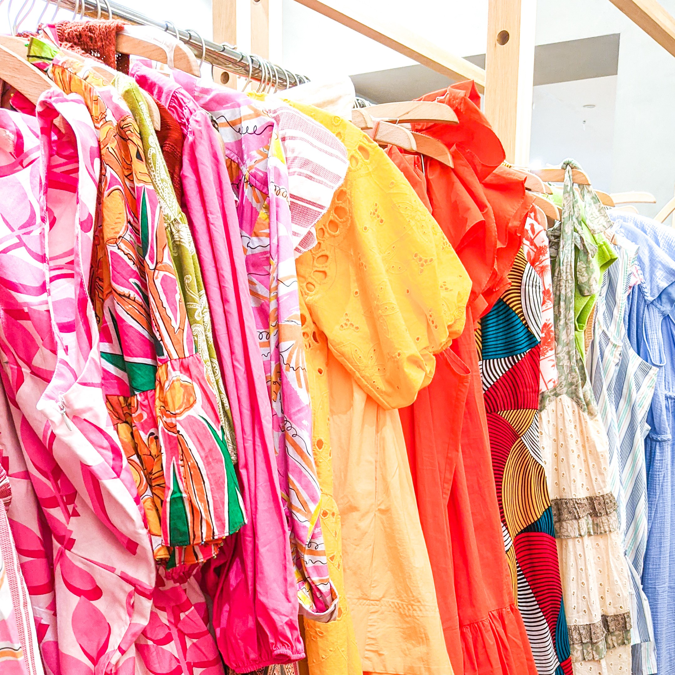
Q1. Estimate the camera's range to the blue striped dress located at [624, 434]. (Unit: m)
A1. Around 2.16 m.

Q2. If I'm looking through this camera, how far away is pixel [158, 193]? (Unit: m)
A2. Around 1.09 m.

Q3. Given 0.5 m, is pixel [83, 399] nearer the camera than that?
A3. No.

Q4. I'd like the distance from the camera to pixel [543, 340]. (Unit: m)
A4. Around 1.84 m.

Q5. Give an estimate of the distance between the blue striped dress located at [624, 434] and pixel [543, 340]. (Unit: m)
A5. Around 0.43 m.

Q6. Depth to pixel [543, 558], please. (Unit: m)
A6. Around 1.81 m.

